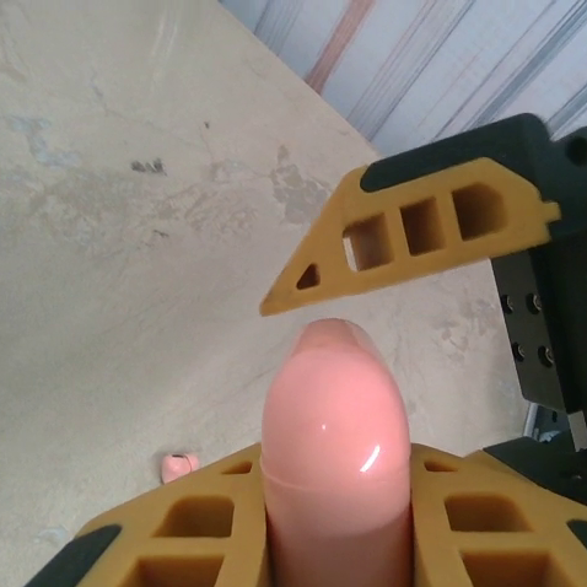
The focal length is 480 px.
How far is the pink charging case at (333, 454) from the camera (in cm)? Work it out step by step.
Actual span ≈ 2.0 cm
Edges: (262, 455), (410, 453)
Span in the image = √((410 − 262)² + (455 − 453)²) = 148 px
Depth = focal length × actual span / span in the image = 480 × 2.0 / 148 = 6.5 cm
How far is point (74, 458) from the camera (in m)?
0.267
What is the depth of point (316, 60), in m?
0.704
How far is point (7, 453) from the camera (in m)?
0.252
